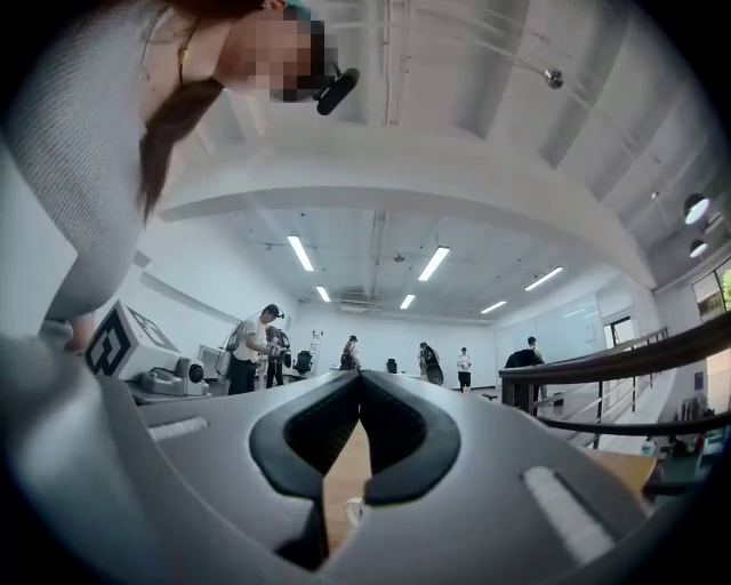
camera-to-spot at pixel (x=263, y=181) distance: 110 cm
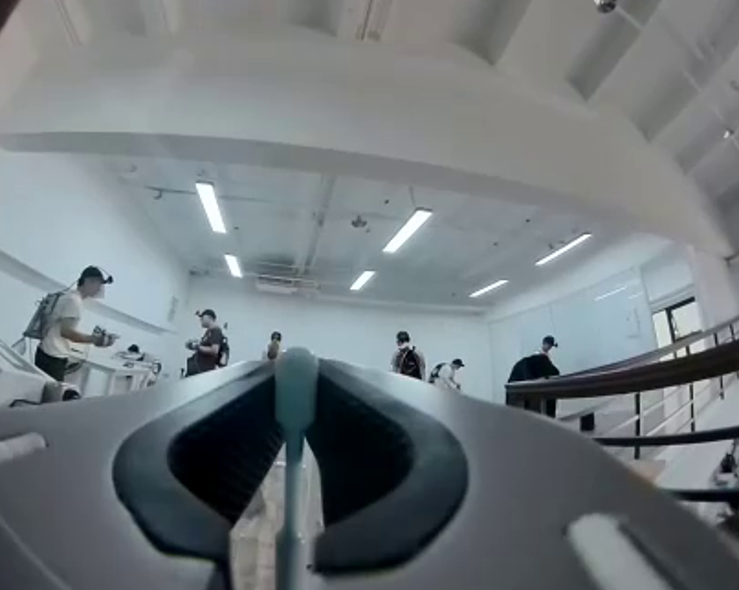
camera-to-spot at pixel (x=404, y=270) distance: 628 cm
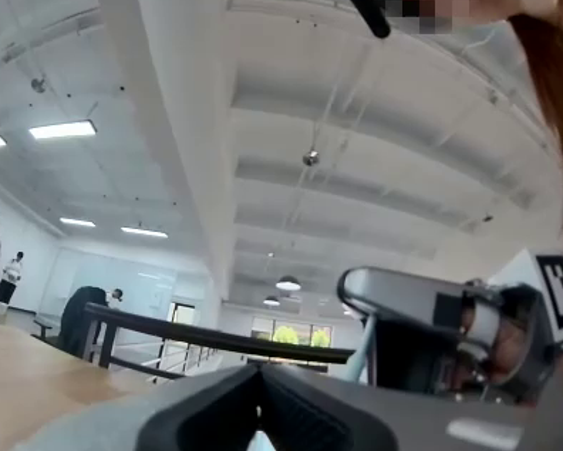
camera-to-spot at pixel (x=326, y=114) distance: 195 cm
